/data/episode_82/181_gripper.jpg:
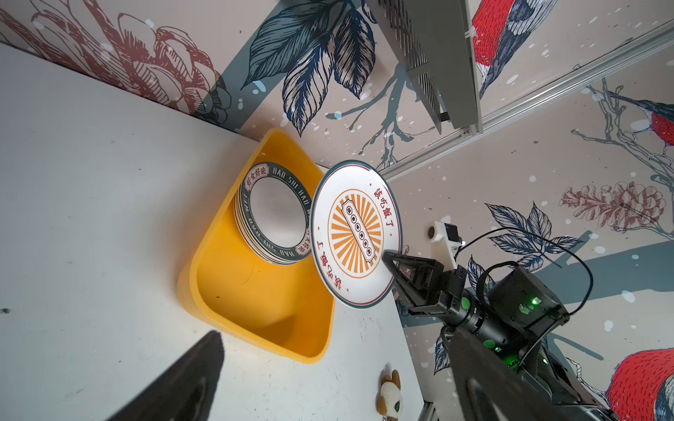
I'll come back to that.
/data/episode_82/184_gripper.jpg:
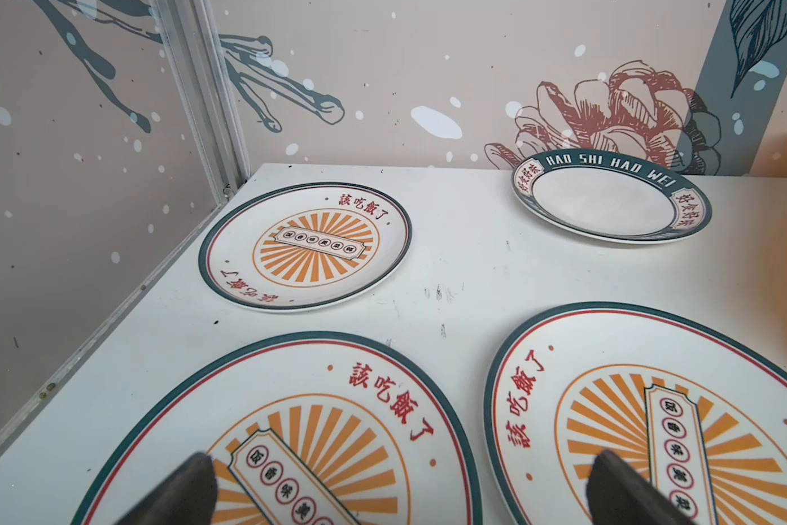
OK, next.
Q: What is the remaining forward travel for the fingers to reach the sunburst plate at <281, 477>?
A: 6.3 cm
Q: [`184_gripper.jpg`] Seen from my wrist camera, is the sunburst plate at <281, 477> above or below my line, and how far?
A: 9.4 cm down
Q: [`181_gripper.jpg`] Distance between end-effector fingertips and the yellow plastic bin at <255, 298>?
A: 32.6 cm
